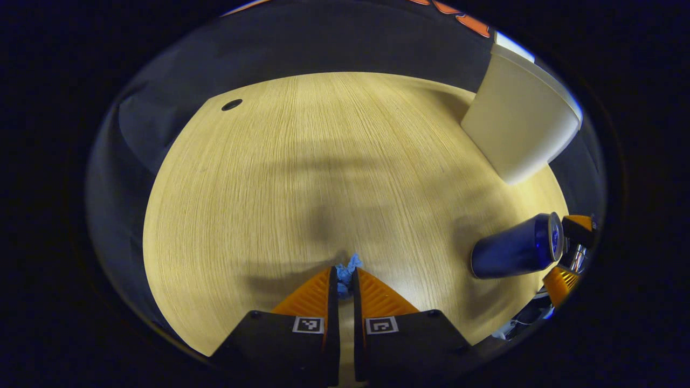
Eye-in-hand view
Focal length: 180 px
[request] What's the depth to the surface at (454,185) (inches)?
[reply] 8.0 in
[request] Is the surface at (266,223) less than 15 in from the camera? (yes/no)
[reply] yes
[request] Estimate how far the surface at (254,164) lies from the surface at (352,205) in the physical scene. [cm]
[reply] 14.3 cm
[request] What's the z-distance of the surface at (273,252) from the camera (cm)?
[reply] 15.7 cm
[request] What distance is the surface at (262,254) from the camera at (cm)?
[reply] 15.5 cm
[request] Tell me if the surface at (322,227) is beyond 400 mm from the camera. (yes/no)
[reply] no
